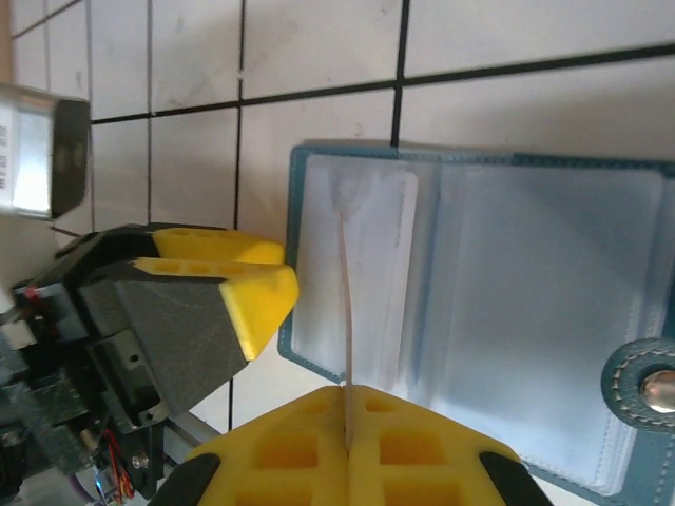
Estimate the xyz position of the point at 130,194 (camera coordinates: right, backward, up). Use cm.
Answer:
(-15.6, -31.3, 4.8)

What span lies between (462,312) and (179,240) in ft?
0.42

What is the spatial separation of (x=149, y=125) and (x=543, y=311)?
0.27m

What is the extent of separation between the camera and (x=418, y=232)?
0.16 meters

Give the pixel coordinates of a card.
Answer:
(348,327)

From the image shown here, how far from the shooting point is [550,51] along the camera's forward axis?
0.423ft

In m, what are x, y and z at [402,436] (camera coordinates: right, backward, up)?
(0.011, -0.070, -0.031)

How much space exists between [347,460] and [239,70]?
21.4 centimetres

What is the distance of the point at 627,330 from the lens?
12.1 centimetres

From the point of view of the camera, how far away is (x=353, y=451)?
64mm

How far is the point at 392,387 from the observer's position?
0.576 ft

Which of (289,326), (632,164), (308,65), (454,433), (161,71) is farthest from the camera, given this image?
(161,71)

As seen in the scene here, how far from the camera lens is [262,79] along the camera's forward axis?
0.696 ft

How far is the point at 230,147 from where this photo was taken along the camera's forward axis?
0.23 metres

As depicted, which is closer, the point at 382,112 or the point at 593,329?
the point at 593,329

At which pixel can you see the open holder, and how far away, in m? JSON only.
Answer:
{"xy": [548, 285], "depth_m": 0.134}

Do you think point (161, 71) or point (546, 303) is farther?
point (161, 71)

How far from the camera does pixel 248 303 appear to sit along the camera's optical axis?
15.6 cm

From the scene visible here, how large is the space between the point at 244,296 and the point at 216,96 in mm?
140
